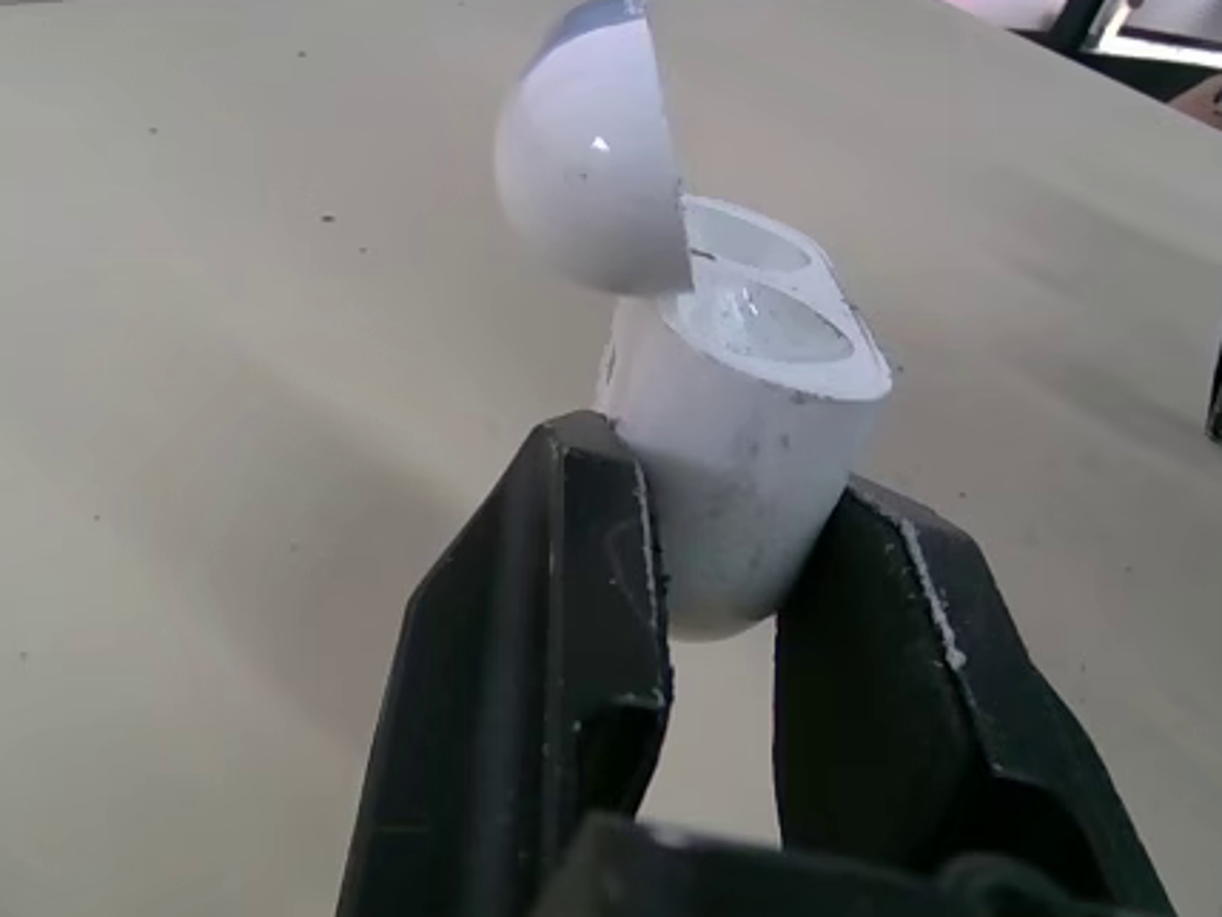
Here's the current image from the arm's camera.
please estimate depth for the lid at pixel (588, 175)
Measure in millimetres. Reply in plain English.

The lid at pixel (588, 175) lies at roughly 75 millimetres from the camera.

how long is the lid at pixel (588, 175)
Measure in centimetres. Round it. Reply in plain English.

In real life, the lid at pixel (588, 175) is about 2 centimetres long.

